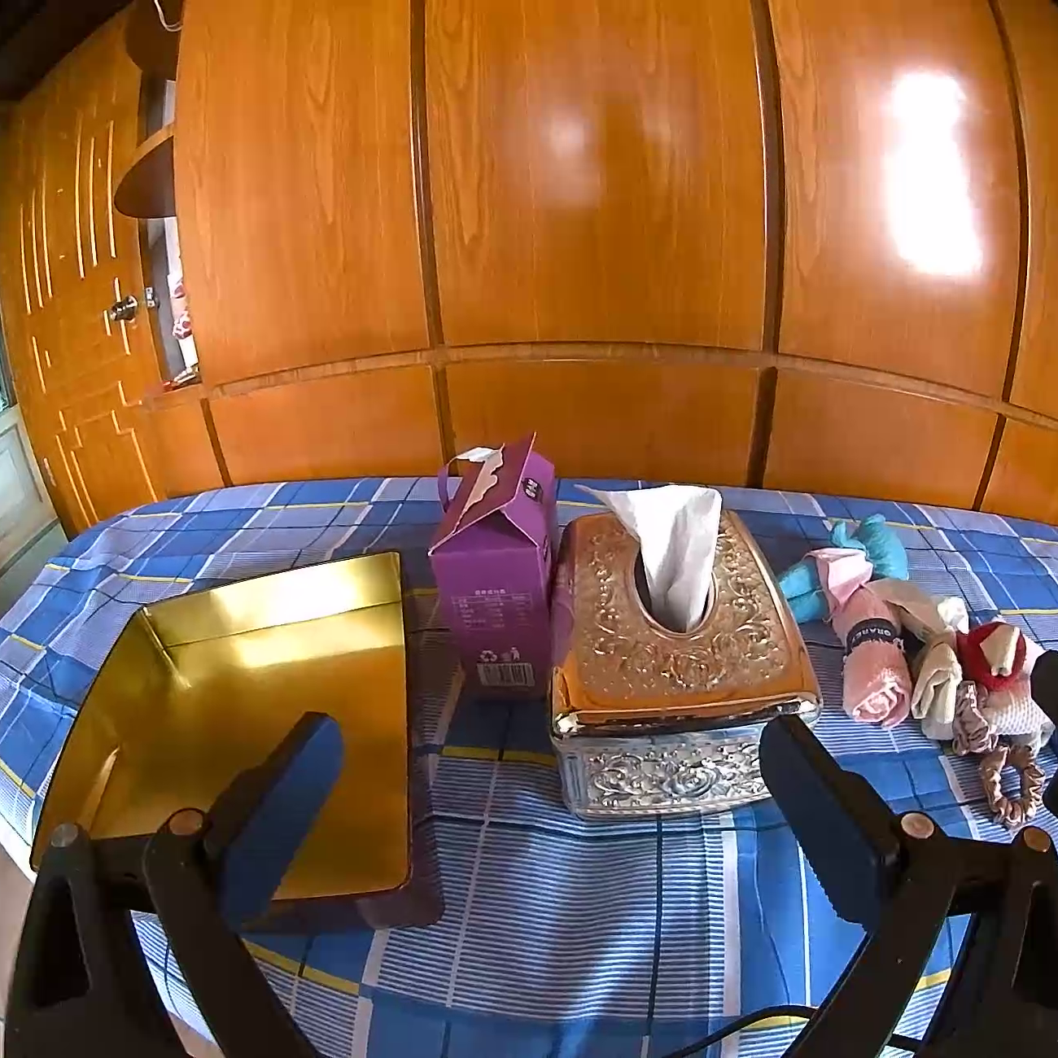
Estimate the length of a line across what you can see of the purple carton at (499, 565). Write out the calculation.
True size ≈ 6.5 cm
Edge pixels: (429, 561), (551, 569)
Size in the image = sqrt((551 - 429)^2 + (569 - 561)^2) = 122 px
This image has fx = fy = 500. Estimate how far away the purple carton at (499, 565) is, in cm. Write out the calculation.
Distance = focal length * true size / size in the image = 500 * 6.5 / 122 = 26.6 cm
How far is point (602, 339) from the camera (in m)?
0.514
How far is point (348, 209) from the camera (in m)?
0.437
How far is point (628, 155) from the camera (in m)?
0.385
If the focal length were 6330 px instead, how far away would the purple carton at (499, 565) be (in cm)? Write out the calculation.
Distance = focal length * true size / size in the image = 6330 * 6.5 / 122 = 337.3 cm
